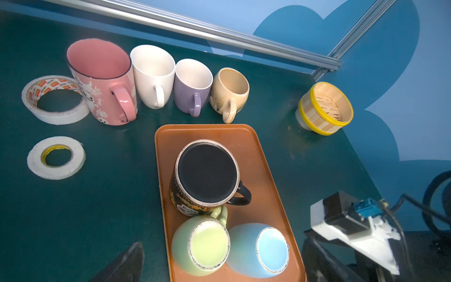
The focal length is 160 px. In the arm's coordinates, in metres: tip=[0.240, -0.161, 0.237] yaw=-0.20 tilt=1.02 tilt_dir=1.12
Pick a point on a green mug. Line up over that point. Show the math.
Green mug: at (202, 246)
Going straight down, the gripper lands at: (184, 244)
Offset right in the image ≈ 0.021 m
Offset up in the image ≈ -0.003 m
Image right, in the arm's axes = (cos(yaw), sin(yaw)) = (cos(-0.20), sin(-0.20)) = (0.980, -0.199)
Image up, in the arm's axes = (-sin(yaw), cos(yaw)) = (0.199, 0.980)
Move = offset right · image right + offset up · image up = 0.021 · (0.980, -0.199) + (-0.003) · (0.199, 0.980) = (0.020, -0.007) m
Target = tip + move = (0.240, -0.161) + (0.020, -0.007) = (0.260, -0.168) m
Length of the move = √(0.020² + (-0.007)²) = 0.021 m
Lined up to begin with (within 0.02 m)? 0.021 ≥ 0.02, so no
